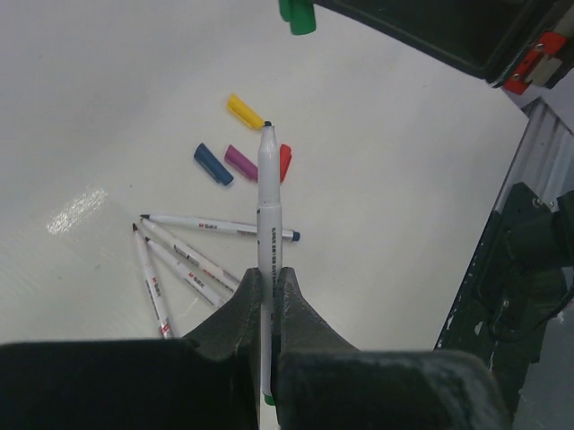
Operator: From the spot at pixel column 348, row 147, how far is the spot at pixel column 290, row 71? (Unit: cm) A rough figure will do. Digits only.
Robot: 11
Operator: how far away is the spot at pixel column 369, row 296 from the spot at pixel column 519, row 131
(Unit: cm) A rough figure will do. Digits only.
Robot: 40
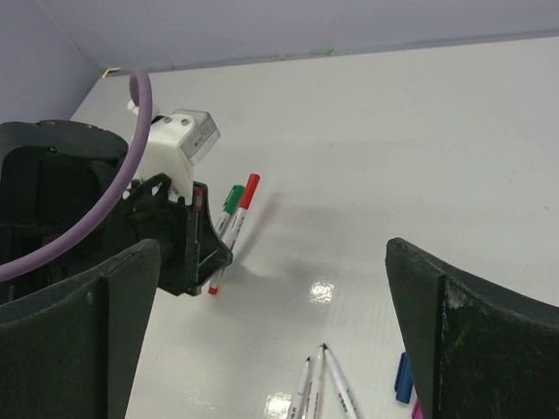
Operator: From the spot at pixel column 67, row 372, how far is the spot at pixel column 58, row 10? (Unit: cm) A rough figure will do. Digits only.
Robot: 81
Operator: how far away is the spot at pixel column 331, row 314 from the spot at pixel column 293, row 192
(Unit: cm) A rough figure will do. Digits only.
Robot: 16
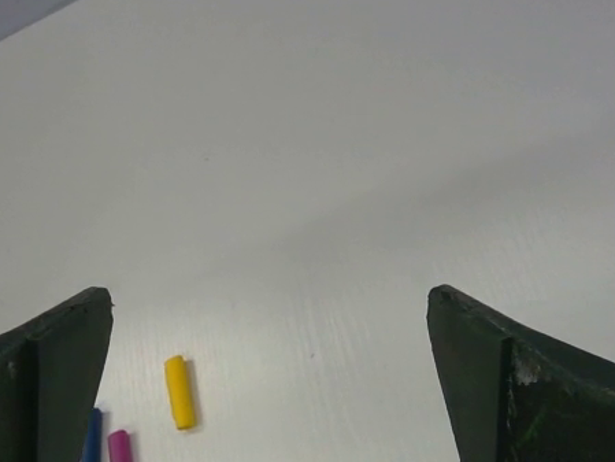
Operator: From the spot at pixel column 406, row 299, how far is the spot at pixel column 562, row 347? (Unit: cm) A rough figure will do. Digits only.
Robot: 20
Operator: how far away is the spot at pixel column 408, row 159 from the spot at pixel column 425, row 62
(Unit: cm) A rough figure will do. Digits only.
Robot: 7
